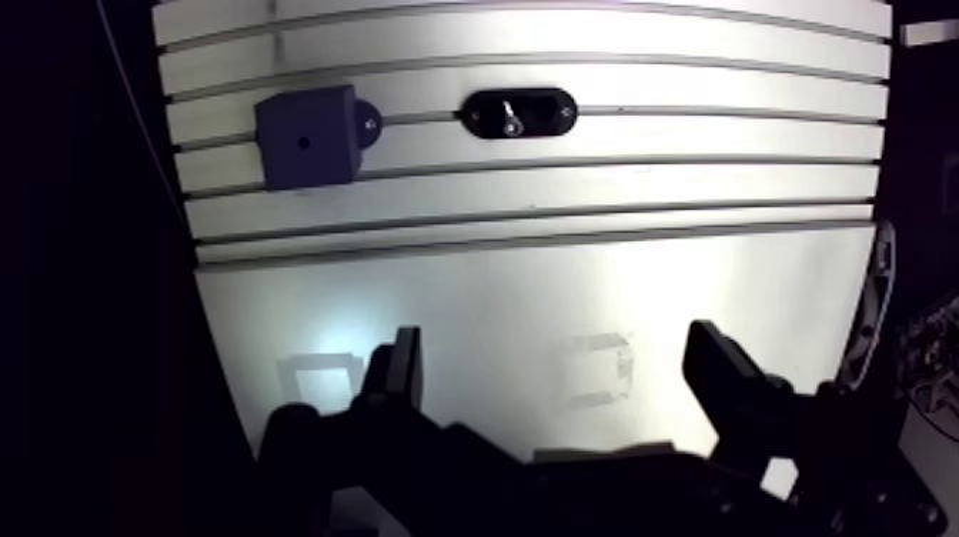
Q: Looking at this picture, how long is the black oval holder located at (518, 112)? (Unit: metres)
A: 0.108 metres
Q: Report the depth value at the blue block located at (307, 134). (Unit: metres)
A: 0.415 metres
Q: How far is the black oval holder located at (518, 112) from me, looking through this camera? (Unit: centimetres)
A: 46.7 centimetres
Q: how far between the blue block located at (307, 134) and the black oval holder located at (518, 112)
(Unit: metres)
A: 0.183 metres
